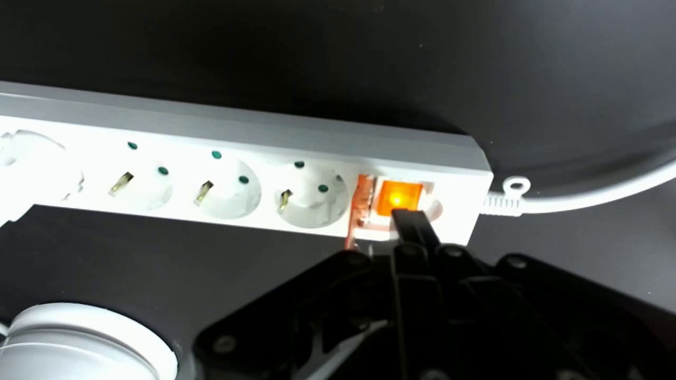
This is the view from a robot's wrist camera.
Q: Along the viewing direction, how far away is pixel (231, 192)?
a) 11.7 centimeters
b) 19.6 centimeters
c) 32.9 centimeters
A: b
Q: Using depth, how far is pixel (156, 321) from pixel (465, 48)?
a) 19.2 centimeters
b) 29.2 centimeters
c) 44.5 centimeters
d) 12.6 centimeters
A: b
Q: What is the Euclidean distance between pixel (282, 36) and pixel (231, 192)?
a) 4.9 centimeters
b) 21.0 centimeters
c) 8.0 centimeters
d) 12.9 centimeters
A: c
